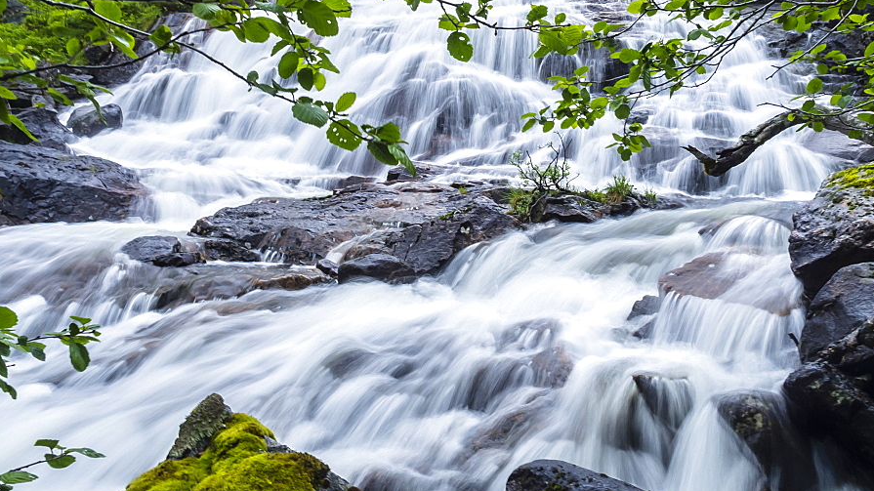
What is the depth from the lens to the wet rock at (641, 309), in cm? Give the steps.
Edges: (626, 318), (659, 298)
Actual size across the view ≈ 32.0 cm
Size in the image = √((659 − 626)² + (318 − 298)²) = 39 px
Focal length ≈ 600 px
Distance from the camera = focal length × actual size / size in the image = 600 × 32.0 / 39 = 492.3 cm
